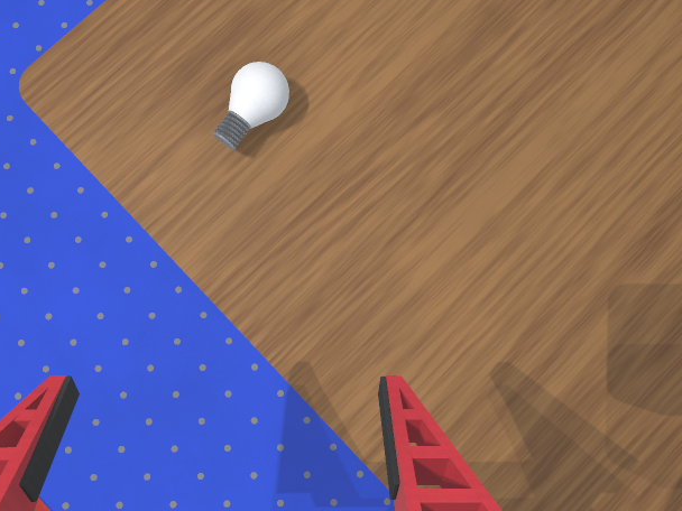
Operator check: the point at column 128, row 243 left or right of TCP? Answer in a sentence. For alignment with the point at column 128, row 243, the direction of travel is left.
How far ahead of your fingertips is the bulb, counting only the way the gripper faces? Use meters. Answer in a sentence. The forward distance from the fingertips along the gripper's pointing direction to the bulb is 0.126 m.
Does the hand's line of travel pass the bulb at a distance of 0.03 m or less? Answer yes or no. yes
You're trying to reach the point at column 667, row 64. Move left or right? Answer in a sentence. Relative to the end effector, the point at column 667, row 64 falls on the right.
I need the approach-axis distance from the fingertips to the point at column 128, row 243. Use meters. Answer in a sentence. Measured along the approach axis, the fingertips are short of the point at column 128, row 243 by 0.101 m.
